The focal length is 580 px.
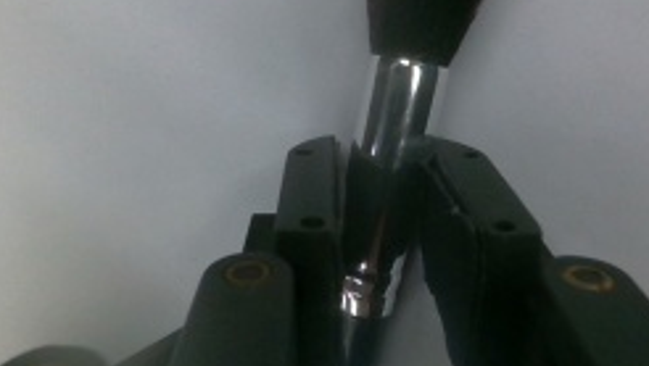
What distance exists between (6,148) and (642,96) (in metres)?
0.12

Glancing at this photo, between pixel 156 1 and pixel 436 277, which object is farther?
pixel 156 1

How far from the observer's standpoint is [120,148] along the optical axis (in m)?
0.11

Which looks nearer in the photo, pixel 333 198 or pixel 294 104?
pixel 333 198

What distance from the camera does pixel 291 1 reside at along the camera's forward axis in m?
0.10

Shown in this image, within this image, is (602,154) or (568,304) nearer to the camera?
(568,304)

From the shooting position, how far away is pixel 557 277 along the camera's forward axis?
0.07 m

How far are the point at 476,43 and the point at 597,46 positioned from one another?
0.02 m

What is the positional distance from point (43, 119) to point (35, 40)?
1.6cm

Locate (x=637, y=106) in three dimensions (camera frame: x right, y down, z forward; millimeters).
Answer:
(55, -14, 100)

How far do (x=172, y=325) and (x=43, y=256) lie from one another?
3.1 cm

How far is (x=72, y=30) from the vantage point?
0.361ft

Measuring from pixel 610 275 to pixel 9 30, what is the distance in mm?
114

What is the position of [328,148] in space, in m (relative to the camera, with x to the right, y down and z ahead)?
(0.001, -0.005, 0.088)

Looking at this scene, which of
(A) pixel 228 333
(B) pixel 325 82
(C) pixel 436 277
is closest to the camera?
(A) pixel 228 333

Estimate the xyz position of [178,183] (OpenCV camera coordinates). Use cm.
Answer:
(-2.9, 0.0, 11.4)

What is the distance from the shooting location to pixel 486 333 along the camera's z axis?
0.07 m

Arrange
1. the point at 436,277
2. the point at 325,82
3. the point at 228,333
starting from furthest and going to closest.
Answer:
the point at 325,82, the point at 436,277, the point at 228,333

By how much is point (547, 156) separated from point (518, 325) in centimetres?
4.2

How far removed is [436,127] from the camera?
0.10 m

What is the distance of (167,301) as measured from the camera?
0.12 m

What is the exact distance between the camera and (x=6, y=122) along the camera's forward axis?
11.6 cm

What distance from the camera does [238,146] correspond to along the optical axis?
111 mm
